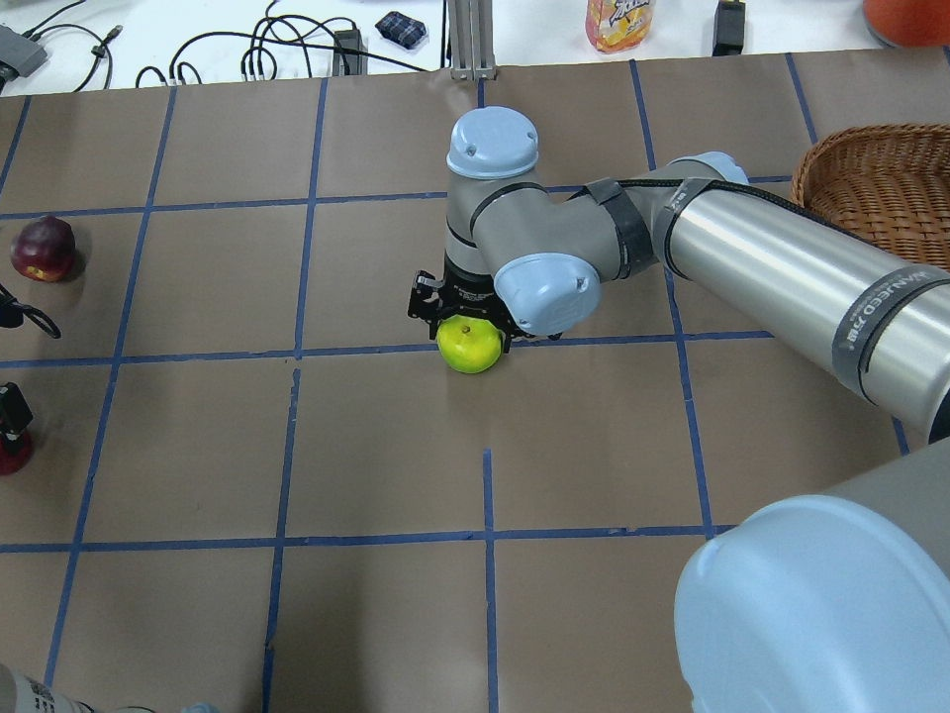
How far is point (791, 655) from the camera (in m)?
0.207
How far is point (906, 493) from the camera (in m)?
0.232
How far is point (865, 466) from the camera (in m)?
0.797
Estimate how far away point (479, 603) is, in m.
0.757
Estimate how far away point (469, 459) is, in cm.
82.7
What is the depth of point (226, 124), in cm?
106.5
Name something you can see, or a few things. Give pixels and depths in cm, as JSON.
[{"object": "aluminium frame post", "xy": [471, 37], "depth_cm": 99.6}, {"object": "black power adapter", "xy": [729, 17], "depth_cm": 117.4}, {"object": "orange bucket with grey lid", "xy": [917, 24], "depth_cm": 109.5}, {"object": "orange juice bottle", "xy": [613, 26], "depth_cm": 114.6}]
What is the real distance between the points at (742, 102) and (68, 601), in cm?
110.6
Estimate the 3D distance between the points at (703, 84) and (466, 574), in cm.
79.2
